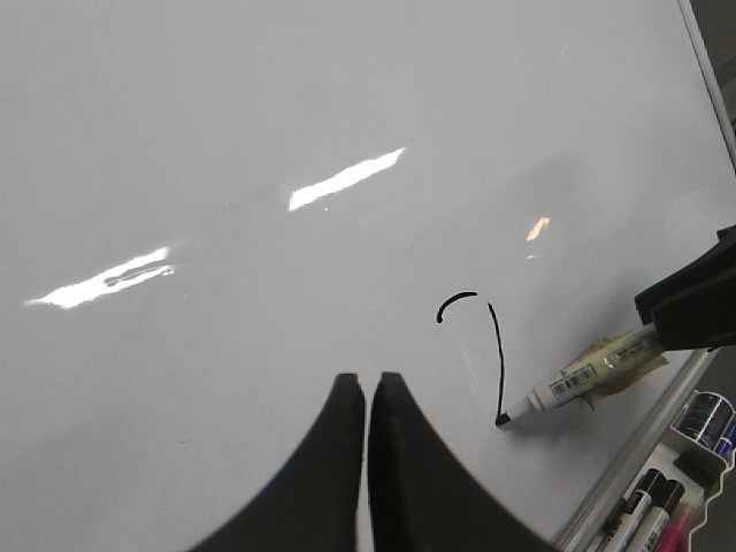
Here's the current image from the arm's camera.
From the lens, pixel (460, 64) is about 313 millimetres away.
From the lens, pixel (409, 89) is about 287 millimetres away.
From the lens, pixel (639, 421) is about 389 millimetres away.
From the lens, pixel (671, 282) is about 292 millimetres away.
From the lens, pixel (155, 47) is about 210 millimetres away.
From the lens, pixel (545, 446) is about 316 millimetres away.
